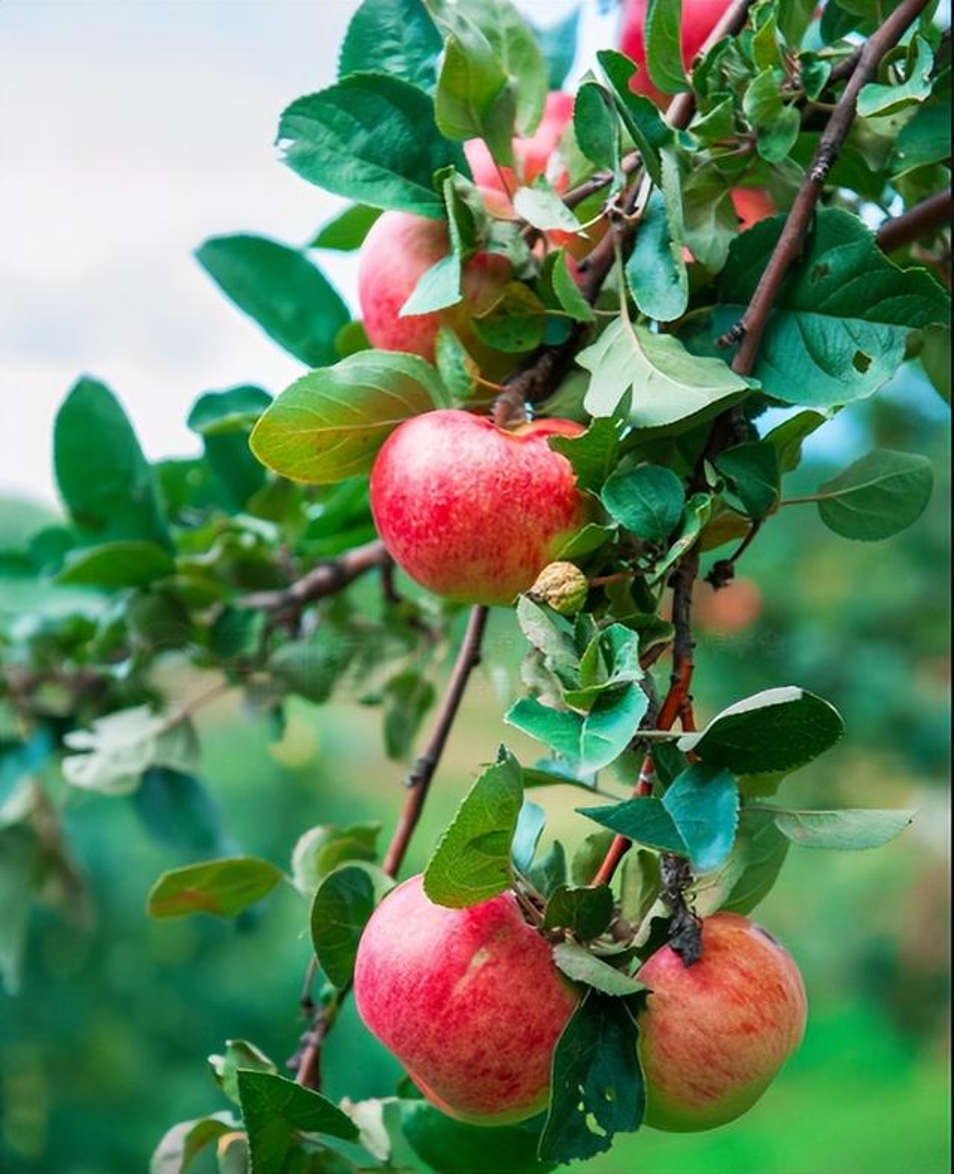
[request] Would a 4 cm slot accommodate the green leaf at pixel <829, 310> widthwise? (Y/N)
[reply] N
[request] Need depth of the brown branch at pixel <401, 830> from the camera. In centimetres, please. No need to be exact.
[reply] 78 cm
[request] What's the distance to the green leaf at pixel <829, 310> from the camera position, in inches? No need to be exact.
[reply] 27 in
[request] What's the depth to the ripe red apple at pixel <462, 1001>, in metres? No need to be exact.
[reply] 0.64 m
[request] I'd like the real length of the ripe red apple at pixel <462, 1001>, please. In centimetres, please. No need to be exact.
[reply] 8 cm
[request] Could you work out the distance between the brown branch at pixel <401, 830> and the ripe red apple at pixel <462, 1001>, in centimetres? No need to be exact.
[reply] 14 cm
